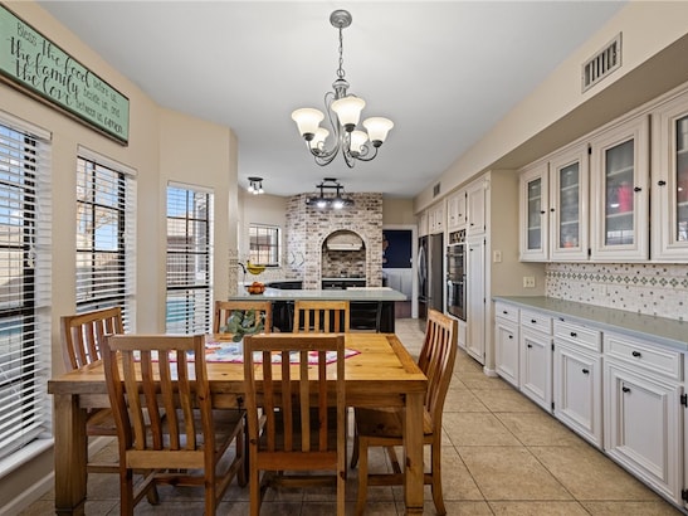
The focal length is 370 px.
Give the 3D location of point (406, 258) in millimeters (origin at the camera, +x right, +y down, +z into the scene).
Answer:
(1380, 14, 8179)

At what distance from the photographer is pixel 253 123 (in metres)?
3.63

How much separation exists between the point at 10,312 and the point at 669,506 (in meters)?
3.56

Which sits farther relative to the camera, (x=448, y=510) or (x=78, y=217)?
(x=78, y=217)

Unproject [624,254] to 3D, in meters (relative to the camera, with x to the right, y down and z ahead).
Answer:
(1.89, -0.02, 2.52)

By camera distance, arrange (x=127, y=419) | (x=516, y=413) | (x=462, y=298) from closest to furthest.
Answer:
(x=127, y=419), (x=516, y=413), (x=462, y=298)

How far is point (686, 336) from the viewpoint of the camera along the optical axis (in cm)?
190

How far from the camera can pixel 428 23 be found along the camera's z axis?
2.07 metres

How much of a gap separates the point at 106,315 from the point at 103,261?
0.63m

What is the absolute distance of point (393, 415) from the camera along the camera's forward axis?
1977 mm

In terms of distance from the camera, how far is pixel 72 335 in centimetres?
193

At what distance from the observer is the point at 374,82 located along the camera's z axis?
9.08ft

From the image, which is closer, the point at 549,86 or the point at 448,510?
the point at 448,510

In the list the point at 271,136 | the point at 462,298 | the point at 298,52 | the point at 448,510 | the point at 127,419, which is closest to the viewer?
the point at 127,419

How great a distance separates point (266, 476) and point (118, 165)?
92.8 inches

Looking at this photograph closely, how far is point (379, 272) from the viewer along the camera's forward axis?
7.36 metres

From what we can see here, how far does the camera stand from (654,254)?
7.50 feet

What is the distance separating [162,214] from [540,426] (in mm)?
3562

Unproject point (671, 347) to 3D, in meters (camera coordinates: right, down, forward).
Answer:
(1.63, 0.45, 1.87)

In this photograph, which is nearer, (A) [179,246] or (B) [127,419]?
(B) [127,419]

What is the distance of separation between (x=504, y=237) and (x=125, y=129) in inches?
144

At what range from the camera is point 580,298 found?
3.36m

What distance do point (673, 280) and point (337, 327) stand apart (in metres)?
2.27
